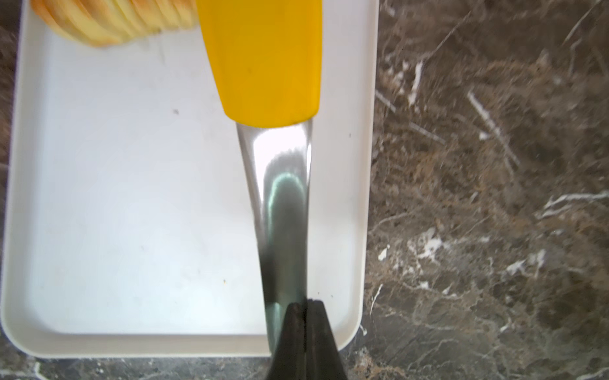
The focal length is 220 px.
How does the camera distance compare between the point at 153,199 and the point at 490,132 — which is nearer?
the point at 153,199

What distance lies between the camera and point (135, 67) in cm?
17.8

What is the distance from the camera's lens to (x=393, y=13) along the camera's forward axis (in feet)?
0.67

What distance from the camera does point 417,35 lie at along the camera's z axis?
0.21 meters

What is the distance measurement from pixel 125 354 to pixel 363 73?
0.30 meters

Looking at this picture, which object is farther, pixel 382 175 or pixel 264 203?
pixel 382 175

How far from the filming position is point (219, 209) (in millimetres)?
184

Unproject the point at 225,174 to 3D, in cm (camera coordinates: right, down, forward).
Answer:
(-6.6, -1.2, 18.4)

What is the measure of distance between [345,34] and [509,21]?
17.1 centimetres

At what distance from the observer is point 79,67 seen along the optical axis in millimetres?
174

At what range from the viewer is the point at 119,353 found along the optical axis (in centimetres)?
17.8

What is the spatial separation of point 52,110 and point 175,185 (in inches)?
4.22

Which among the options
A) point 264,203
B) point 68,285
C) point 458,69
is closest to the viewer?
point 264,203

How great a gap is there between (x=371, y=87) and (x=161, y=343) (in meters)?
0.27

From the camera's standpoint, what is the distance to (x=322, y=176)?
0.19 m

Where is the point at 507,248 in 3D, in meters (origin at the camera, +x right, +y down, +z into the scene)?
(0.198, 0.053, 0.214)

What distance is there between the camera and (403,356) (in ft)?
0.67

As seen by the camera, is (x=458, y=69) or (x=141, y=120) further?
(x=458, y=69)

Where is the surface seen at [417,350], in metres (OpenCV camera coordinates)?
(0.105, 0.139, 0.204)

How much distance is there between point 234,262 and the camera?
0.607 ft

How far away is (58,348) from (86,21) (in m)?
0.23

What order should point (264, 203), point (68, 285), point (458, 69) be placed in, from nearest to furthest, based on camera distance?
1. point (264, 203)
2. point (68, 285)
3. point (458, 69)

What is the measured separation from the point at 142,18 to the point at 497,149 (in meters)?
0.32
